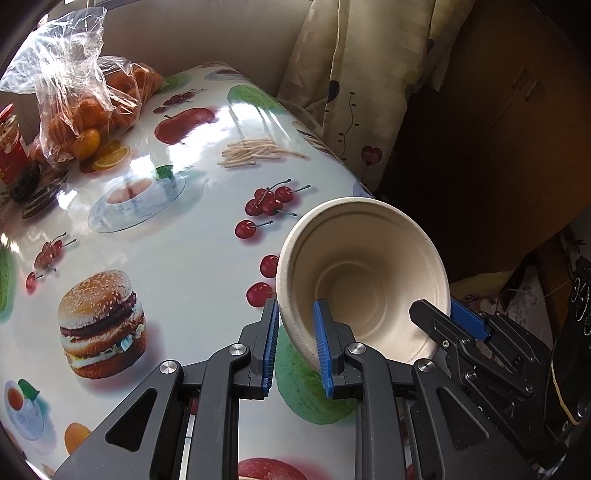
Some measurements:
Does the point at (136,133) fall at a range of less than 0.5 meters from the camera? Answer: Yes
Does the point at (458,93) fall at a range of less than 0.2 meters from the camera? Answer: No
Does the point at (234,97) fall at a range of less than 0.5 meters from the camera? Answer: Yes
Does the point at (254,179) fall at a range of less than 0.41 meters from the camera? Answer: Yes
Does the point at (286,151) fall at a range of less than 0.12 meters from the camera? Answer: No
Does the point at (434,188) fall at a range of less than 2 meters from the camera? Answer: Yes
